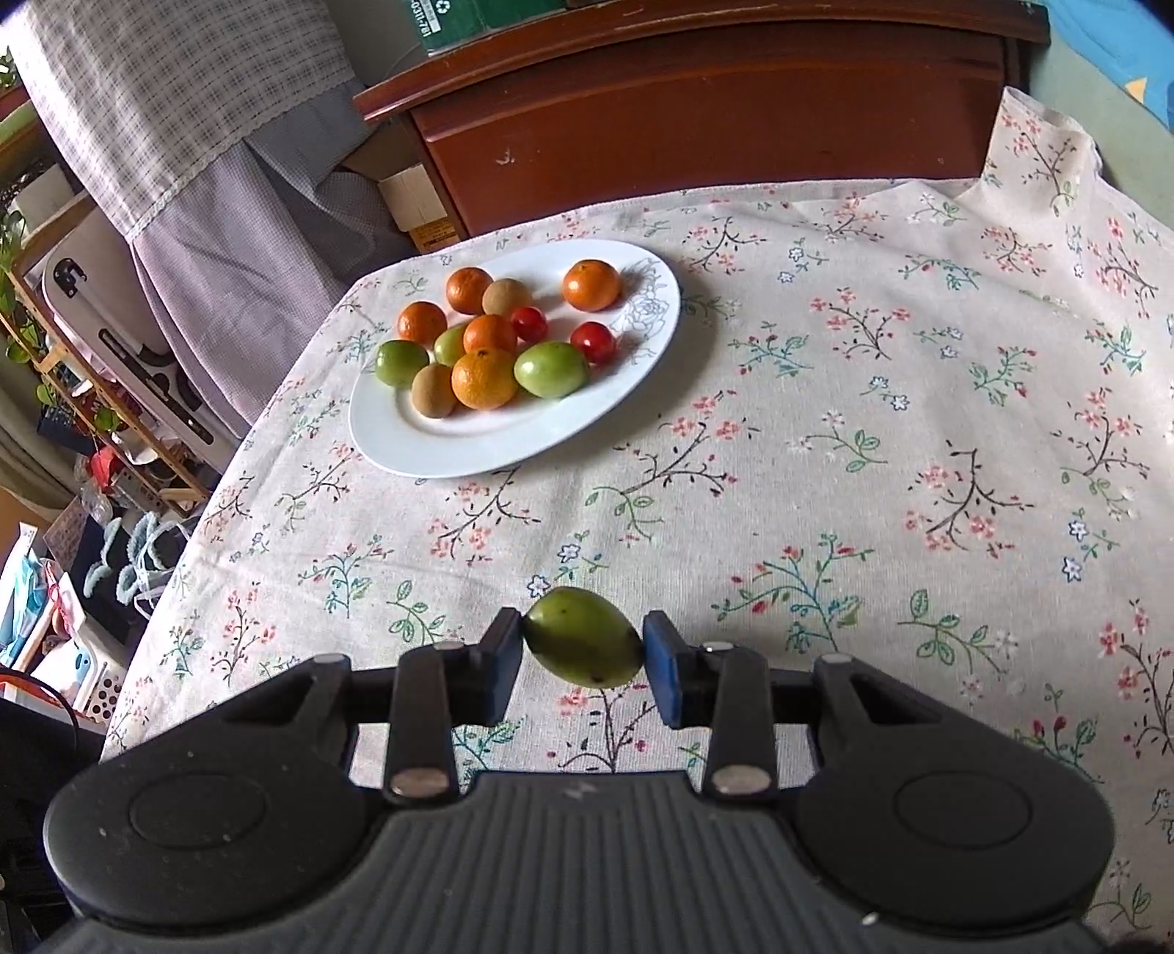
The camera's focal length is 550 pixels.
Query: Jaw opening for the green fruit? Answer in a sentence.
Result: The real-world width of the green fruit is close to 3.3 cm.
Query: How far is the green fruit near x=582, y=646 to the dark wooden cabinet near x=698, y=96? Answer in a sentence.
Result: The green fruit and the dark wooden cabinet sit about 34.8 cm from each other.
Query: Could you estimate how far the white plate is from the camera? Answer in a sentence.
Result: The camera's distance to the white plate comes out to 26.2 cm.
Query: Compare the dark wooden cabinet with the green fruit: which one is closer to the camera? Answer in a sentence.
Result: Between the dark wooden cabinet and the green fruit, the one more in the foreground is the green fruit.
